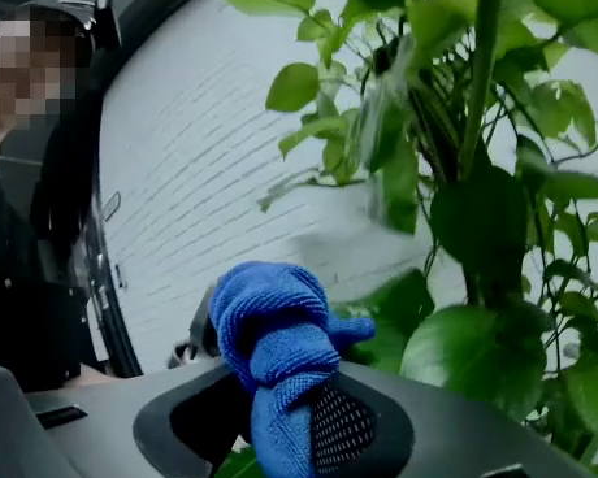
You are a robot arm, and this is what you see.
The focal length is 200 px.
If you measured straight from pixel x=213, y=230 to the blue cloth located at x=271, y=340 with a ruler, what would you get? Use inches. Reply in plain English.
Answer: 29.4in
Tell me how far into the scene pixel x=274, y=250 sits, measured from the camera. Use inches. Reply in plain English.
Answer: Approximately 26.2in.
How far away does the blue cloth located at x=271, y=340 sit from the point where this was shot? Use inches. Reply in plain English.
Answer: The blue cloth located at x=271, y=340 sits about 2.9in away.
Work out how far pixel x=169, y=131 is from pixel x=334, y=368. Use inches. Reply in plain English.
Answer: roughly 47.0in
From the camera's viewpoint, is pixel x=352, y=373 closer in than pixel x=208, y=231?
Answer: Yes.
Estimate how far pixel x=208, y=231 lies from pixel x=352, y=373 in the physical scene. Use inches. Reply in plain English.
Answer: Roughly 30.8in in a straight line.
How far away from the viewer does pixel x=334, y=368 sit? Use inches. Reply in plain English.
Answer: I'd estimate 2.8in.
